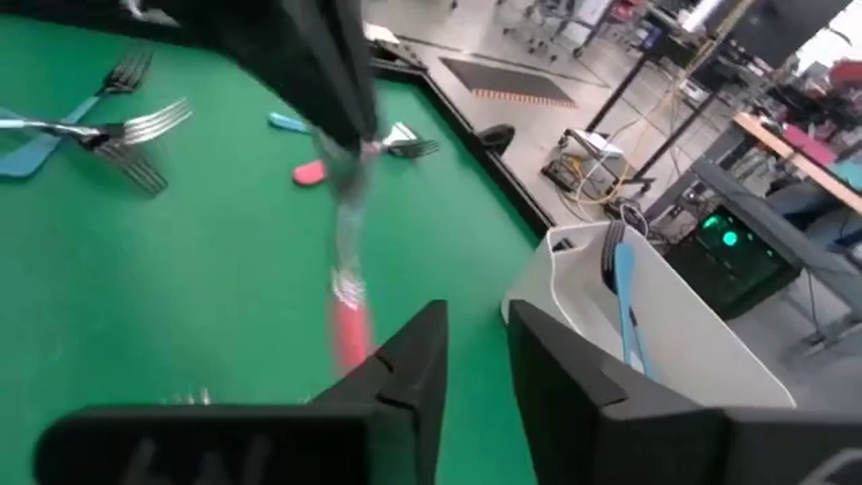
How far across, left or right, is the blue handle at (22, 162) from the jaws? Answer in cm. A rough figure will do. left 26 cm
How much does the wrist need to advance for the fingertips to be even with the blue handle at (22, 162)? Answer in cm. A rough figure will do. 17 cm
